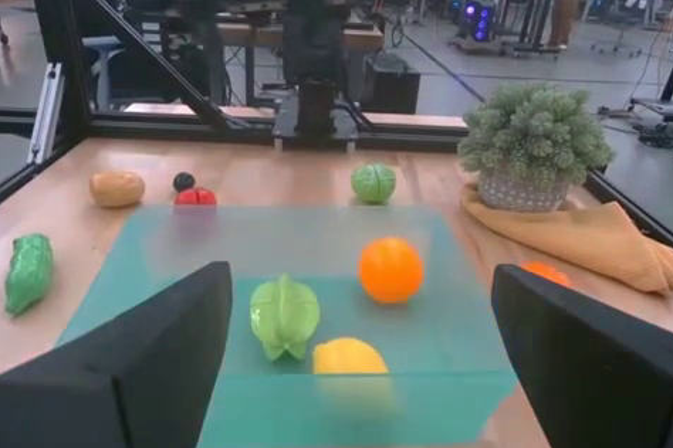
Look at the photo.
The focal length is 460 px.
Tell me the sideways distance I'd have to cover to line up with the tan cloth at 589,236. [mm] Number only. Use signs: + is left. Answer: -258
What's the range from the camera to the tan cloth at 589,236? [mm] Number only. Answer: 450
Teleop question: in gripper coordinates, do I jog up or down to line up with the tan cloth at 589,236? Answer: down
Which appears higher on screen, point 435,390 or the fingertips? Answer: the fingertips
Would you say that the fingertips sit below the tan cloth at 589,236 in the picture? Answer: yes
